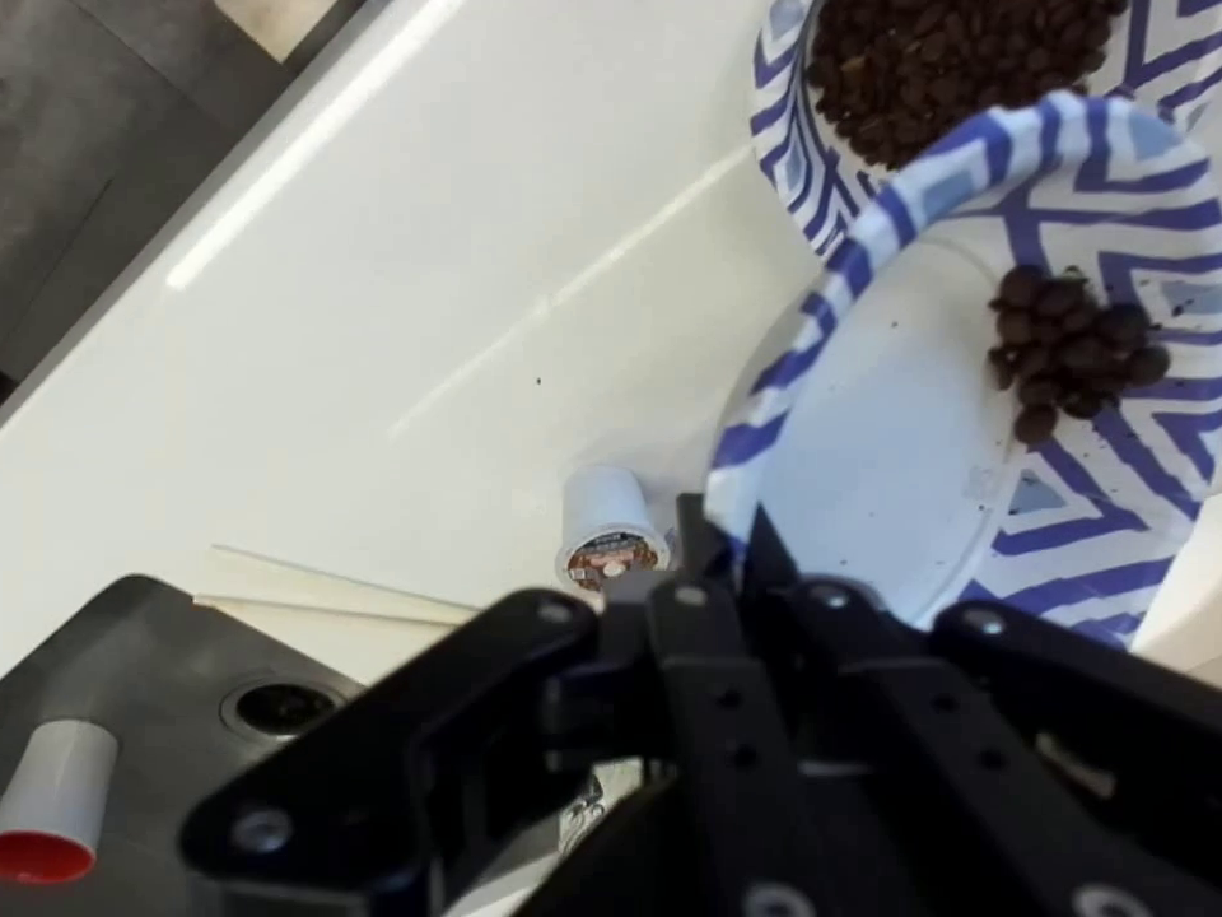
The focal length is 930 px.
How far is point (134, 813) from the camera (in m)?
0.933
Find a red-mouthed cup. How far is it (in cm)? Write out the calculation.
Location: (59, 777)
Opposite edges: (10, 782), (101, 827)
Size in pixels = √((101 − 10)² + (827 − 782)²) = 102 px
True size ≈ 8.3 cm
Distance from the camera = focal length × true size ÷ size in pixels = 930 × 8.3 ÷ 102 = 75.7 cm
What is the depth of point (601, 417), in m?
0.412
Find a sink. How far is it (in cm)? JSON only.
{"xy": [143, 661], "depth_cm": 78.5}
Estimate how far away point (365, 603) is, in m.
0.487
